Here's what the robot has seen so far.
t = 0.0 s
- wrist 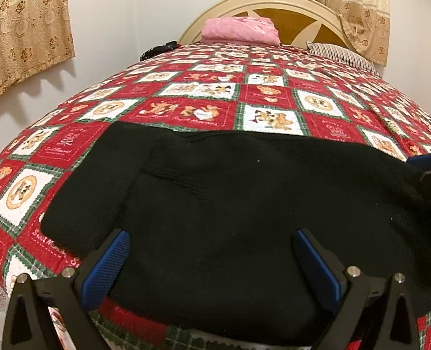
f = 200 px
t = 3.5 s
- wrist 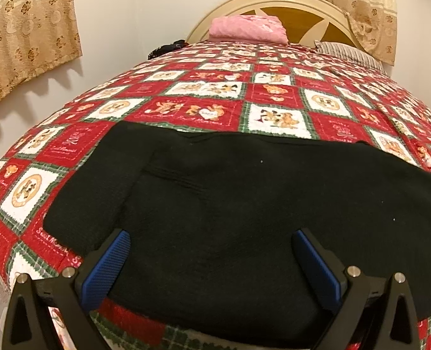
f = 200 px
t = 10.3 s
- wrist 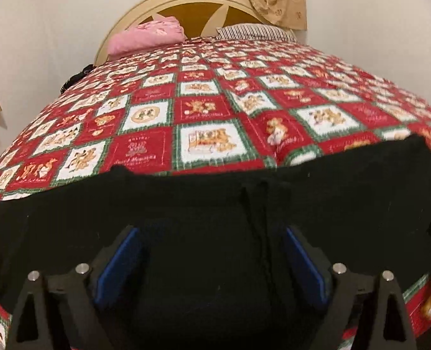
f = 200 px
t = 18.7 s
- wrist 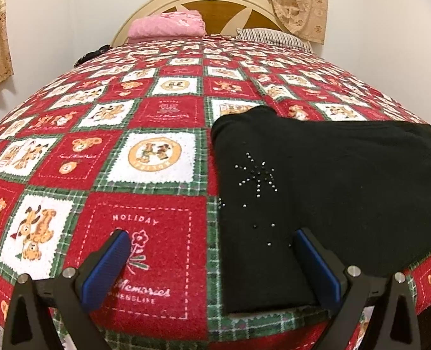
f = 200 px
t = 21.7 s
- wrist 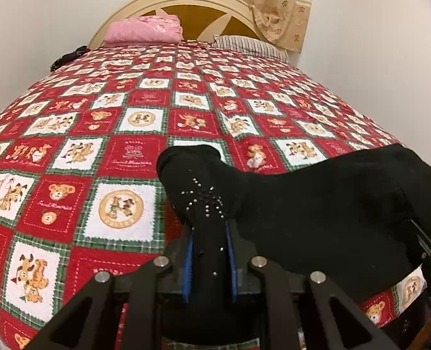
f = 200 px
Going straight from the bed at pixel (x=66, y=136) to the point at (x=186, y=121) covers 22.6cm.
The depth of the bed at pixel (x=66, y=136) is 27.0cm.
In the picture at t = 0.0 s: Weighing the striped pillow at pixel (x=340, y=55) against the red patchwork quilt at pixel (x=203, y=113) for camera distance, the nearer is the red patchwork quilt.
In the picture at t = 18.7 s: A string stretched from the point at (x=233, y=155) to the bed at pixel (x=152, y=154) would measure 7.9cm.
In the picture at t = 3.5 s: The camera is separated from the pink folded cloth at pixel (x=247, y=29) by 106.1cm.
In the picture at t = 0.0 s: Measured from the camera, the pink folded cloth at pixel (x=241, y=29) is 107.3cm away.
